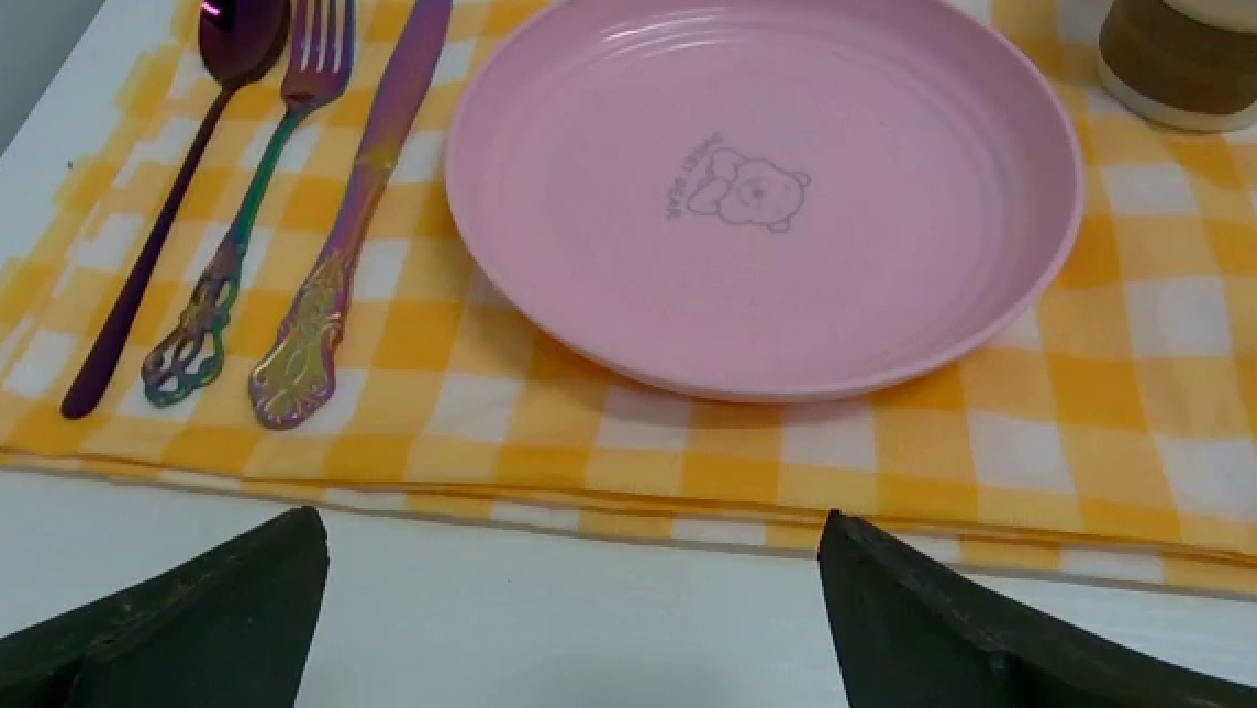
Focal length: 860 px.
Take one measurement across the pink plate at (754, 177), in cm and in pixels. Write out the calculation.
Actual span ≈ 19.6 cm
Edges: (447, 180), (1080, 180)
Span in pixels = 1080 - 447 = 633 px
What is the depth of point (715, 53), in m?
0.329
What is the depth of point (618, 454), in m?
0.237
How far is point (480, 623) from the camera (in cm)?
22.7
